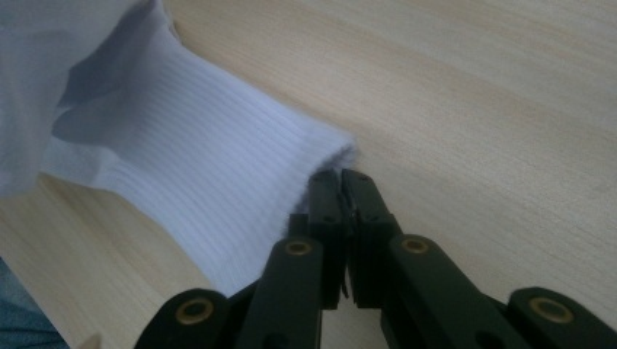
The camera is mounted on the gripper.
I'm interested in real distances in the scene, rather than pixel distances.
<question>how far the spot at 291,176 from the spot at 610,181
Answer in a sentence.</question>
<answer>Measured point to point, the spot at 291,176 and the spot at 610,181 are 3.9 inches apart.</answer>
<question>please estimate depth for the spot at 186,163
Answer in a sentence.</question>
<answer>The distance from the camera to the spot at 186,163 is 5.1 inches.</answer>
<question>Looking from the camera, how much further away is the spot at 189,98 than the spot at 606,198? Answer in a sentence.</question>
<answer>Behind the spot at 606,198, at a greater camera distance, sits the spot at 189,98, by 1.5 inches.</answer>
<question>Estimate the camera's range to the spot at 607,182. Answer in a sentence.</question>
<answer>In camera coordinates, the spot at 607,182 has a depth of 3.8 inches.</answer>
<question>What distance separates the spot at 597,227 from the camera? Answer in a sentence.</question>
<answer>From the lens, the spot at 597,227 is about 3.8 inches away.</answer>
